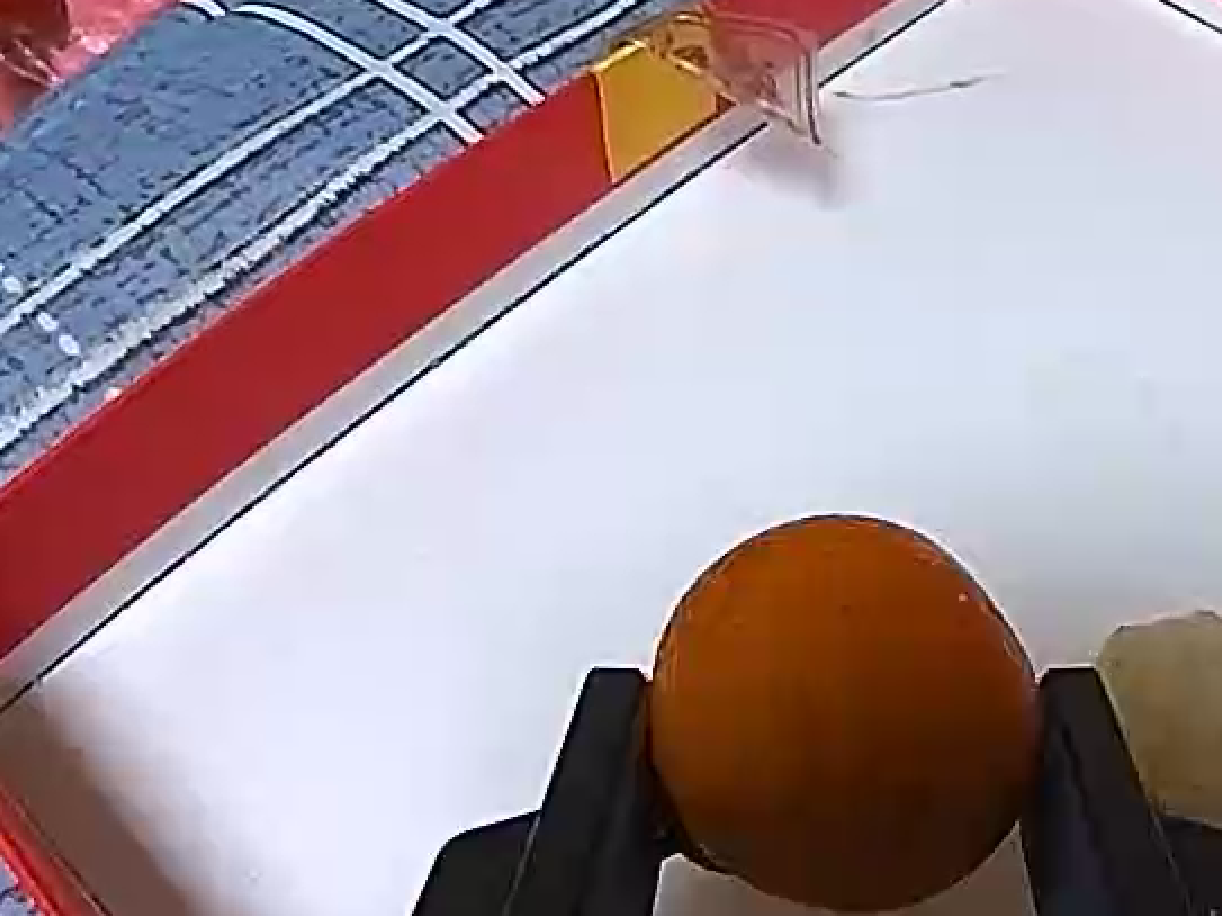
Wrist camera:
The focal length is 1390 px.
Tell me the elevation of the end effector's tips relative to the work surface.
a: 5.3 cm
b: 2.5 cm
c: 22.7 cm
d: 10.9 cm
b: 2.5 cm
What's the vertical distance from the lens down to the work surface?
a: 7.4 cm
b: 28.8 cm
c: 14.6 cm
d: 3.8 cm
c: 14.6 cm
